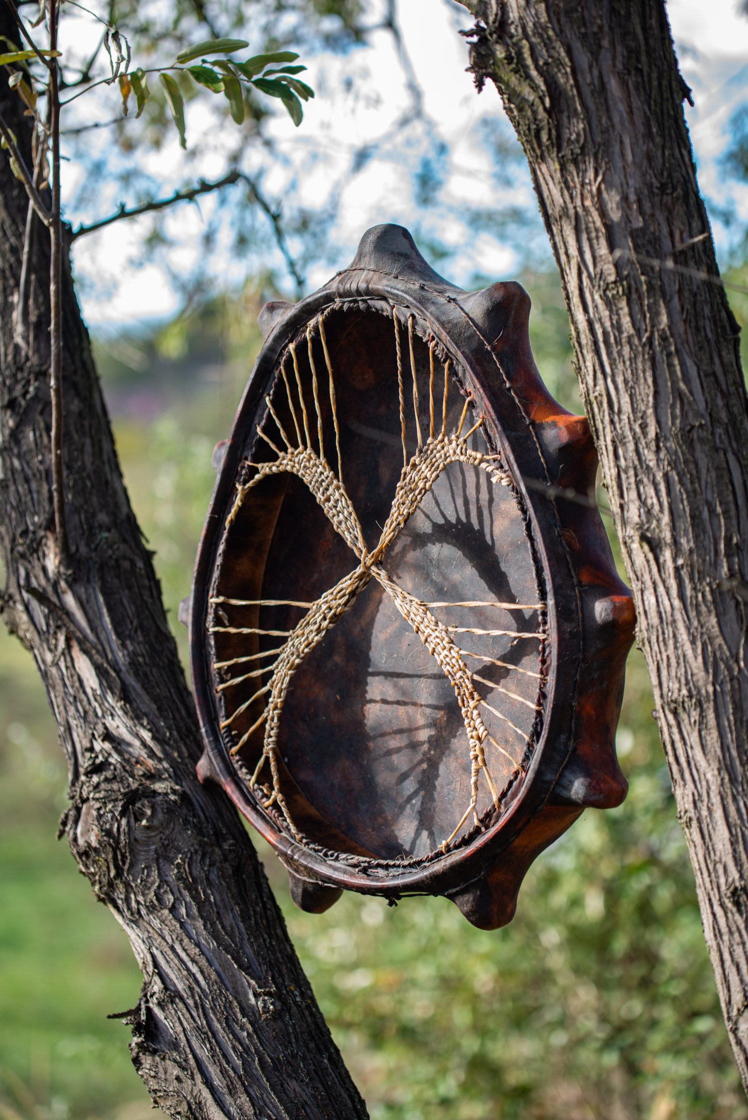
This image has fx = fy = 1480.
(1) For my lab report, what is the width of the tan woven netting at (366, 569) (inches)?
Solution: Around 10.0 inches, I'd say.
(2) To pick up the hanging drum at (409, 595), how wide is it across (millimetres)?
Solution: About 335 millimetres.
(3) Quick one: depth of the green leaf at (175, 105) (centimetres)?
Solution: Approximately 118.8 centimetres.
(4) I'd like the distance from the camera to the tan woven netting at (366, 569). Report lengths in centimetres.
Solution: I'd estimate 114.2 centimetres.
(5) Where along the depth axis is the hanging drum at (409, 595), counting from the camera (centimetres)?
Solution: Somewhere near 111.5 centimetres.
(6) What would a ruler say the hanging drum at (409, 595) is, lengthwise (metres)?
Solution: Approximately 0.517 metres.
